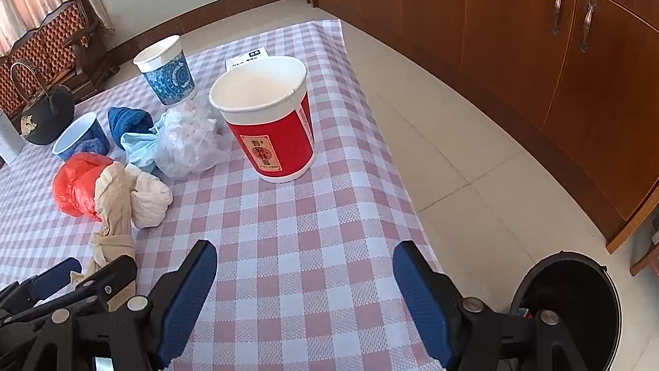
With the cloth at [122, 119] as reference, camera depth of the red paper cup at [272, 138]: closer.
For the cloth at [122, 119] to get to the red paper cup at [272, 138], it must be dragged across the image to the right.
